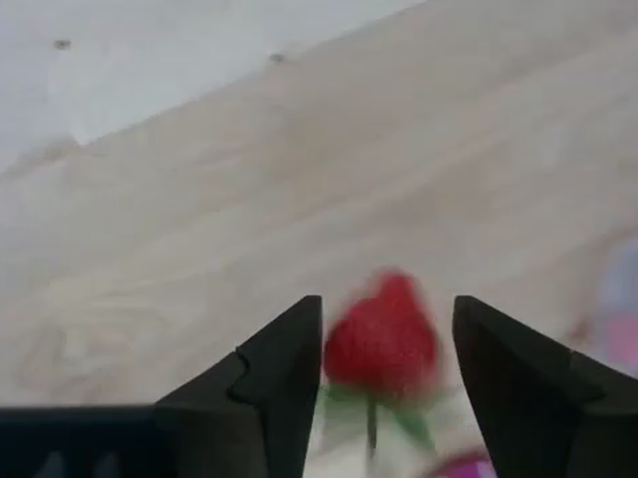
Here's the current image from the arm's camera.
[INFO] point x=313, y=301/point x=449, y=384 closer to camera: point x=313, y=301
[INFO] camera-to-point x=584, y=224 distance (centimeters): 21.9
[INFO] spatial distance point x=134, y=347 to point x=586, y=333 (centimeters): 24.3
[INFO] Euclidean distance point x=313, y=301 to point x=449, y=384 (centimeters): 16.8
